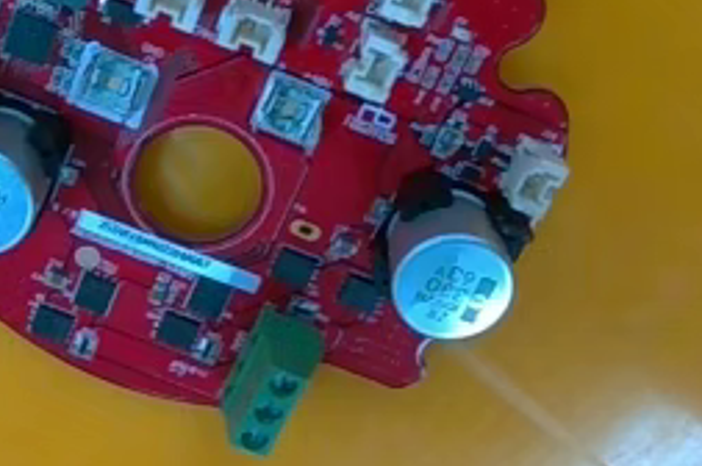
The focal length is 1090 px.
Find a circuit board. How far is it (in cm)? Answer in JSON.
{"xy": [351, 9], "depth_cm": 14.3}
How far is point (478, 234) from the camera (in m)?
0.139
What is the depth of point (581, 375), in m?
0.171
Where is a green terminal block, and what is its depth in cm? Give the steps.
Location: (276, 367)
Opposite edges: (236, 444), (299, 317)
Size in the image = sqrt((299 - 236)^2 + (444 - 317)^2) = 142 px
Physical size: about 2.1 cm
Depth = focal length * physical size / size in the image = 1090 * 2.1 / 142 = 16.1 cm
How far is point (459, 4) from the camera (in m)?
0.141
